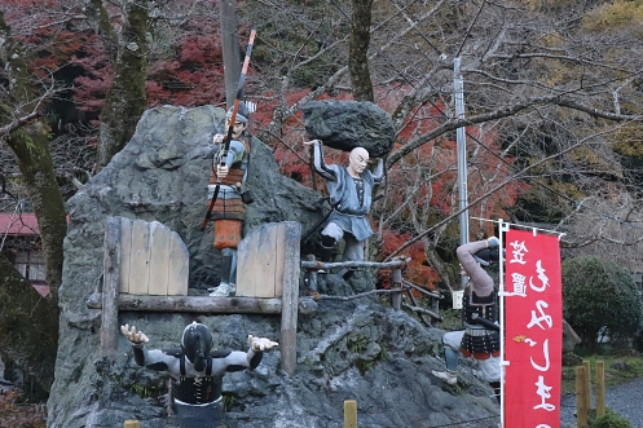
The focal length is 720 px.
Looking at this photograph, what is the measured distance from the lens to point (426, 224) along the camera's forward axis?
49.3 ft

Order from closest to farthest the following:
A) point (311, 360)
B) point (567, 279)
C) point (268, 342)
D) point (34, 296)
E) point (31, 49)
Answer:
1. point (268, 342)
2. point (311, 360)
3. point (34, 296)
4. point (31, 49)
5. point (567, 279)

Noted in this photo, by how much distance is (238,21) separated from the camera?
1309 centimetres

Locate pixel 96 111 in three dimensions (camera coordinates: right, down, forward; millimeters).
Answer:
(-5341, -2424, 17114)

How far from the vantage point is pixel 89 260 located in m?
7.34

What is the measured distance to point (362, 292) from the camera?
25.6 feet

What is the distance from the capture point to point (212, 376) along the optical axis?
537 cm

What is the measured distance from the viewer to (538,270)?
21.5 ft

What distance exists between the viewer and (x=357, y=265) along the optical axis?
7.38m

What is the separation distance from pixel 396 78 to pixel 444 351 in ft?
20.5

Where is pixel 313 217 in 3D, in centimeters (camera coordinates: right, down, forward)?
(-9, 5, 829)

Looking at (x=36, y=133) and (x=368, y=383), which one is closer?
(x=368, y=383)

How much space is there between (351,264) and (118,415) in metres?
2.73

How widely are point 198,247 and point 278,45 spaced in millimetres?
7301

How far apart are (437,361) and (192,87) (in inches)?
387

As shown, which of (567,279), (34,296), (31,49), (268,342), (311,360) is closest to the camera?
(268,342)

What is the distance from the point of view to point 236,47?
39.2 ft

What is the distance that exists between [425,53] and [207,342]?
882 cm

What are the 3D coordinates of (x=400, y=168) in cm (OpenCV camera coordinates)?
(151, -87, 1386)

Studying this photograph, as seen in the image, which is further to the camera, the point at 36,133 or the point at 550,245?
the point at 36,133

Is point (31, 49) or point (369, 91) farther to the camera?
point (31, 49)

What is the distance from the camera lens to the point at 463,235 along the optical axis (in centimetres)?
1022

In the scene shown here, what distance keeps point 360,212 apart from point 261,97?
5.42m
